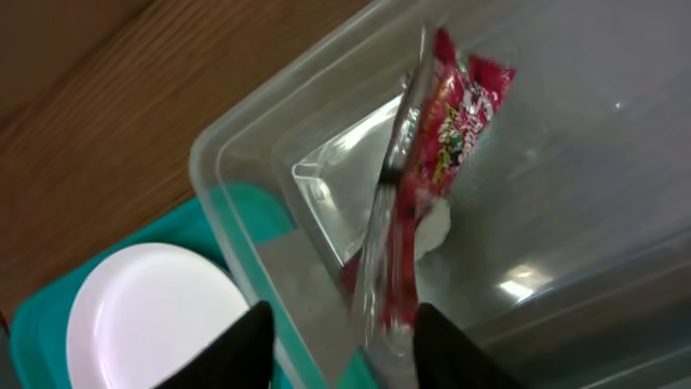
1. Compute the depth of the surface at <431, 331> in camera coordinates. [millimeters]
The depth is 77 mm.
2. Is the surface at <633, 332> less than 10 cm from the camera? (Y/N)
N
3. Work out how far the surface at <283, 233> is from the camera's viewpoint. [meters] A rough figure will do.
It's roughly 0.21 m from the lens.
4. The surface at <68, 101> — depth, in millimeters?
It's about 315 mm away.
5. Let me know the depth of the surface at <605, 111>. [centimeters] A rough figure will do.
Roughly 22 cm from the viewpoint.
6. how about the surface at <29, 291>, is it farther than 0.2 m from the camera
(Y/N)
Y
